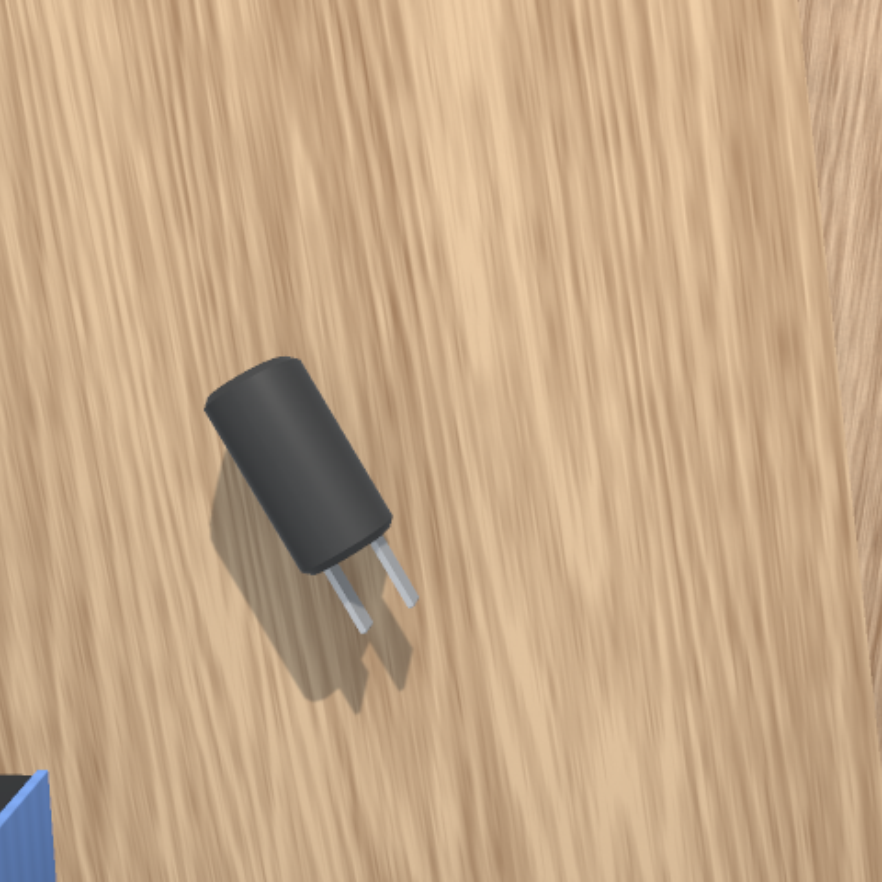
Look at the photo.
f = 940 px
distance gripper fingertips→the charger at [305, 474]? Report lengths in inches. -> 4.4 in away.
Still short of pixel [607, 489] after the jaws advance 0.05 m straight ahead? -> Yes
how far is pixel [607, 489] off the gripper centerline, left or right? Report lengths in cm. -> 3.0 cm right.
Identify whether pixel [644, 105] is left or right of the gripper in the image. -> Right, judging by the image.
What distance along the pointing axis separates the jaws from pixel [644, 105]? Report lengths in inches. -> It's 5.0 in.
